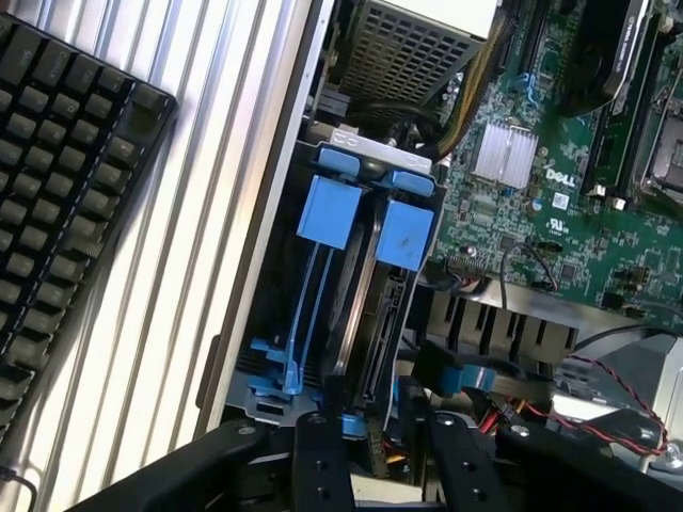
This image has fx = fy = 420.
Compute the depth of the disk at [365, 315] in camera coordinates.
around 18.5 centimetres
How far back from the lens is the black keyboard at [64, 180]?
around 27.2 centimetres
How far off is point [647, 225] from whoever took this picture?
around 35.2 centimetres
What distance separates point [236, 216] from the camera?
around 32.6 centimetres
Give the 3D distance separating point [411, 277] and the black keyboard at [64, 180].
around 23.5 centimetres
